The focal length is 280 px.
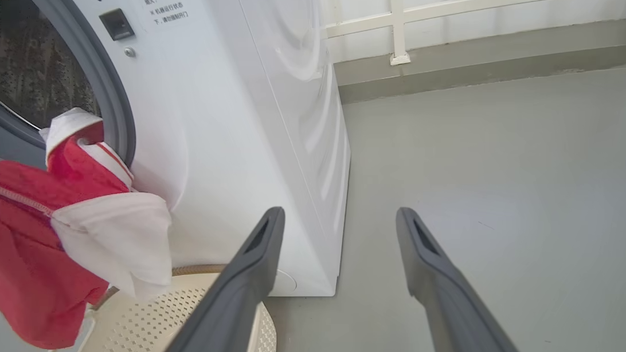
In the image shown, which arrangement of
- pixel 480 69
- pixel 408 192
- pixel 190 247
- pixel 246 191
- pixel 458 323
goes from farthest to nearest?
pixel 480 69, pixel 408 192, pixel 190 247, pixel 246 191, pixel 458 323

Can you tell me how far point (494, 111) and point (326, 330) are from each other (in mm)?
789

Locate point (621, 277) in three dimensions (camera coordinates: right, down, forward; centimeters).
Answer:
(49.7, 16.2, 39.7)

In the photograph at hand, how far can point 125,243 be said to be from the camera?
0.312 metres

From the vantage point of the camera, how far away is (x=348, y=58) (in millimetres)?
1217

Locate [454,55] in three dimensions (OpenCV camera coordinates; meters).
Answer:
(0.527, -0.448, 1.042)

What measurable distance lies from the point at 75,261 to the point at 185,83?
0.224 m

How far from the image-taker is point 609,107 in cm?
71.1

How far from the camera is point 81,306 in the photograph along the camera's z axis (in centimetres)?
33.6

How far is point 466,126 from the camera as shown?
810mm

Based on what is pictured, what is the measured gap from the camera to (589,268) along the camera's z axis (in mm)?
424

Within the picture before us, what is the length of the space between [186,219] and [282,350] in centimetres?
27.2

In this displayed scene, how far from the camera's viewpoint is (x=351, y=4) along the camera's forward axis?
106.6 cm

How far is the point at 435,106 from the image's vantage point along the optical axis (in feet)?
3.086

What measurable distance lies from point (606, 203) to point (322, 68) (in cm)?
61.7

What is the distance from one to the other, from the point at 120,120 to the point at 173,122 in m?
0.067

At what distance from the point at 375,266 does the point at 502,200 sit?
0.312 meters

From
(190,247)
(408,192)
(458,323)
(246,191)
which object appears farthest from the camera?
(408,192)

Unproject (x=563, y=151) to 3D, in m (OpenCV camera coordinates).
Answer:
(0.601, -0.061, 0.635)

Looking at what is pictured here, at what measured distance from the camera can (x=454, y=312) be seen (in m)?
0.064

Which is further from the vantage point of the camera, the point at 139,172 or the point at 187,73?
the point at 139,172

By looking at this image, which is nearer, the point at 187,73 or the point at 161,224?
the point at 187,73

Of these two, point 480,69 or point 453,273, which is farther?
point 480,69
